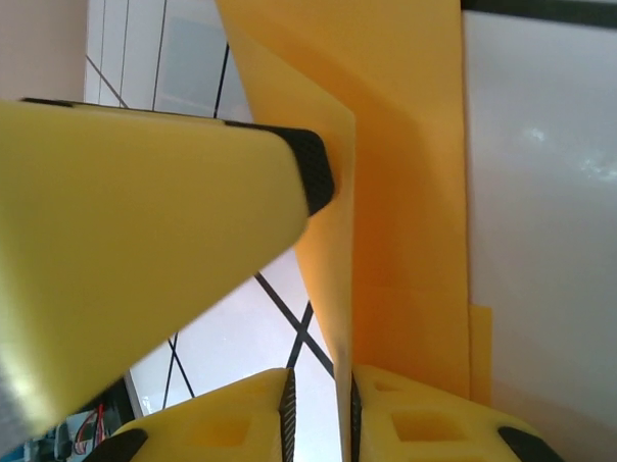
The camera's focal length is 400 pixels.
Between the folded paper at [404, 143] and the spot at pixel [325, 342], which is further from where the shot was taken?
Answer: spot at pixel [325, 342]
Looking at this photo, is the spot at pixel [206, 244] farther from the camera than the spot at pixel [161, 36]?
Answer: No.
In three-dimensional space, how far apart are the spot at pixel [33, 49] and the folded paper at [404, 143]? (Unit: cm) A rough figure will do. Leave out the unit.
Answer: 56
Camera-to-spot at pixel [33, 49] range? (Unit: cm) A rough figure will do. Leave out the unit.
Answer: 49
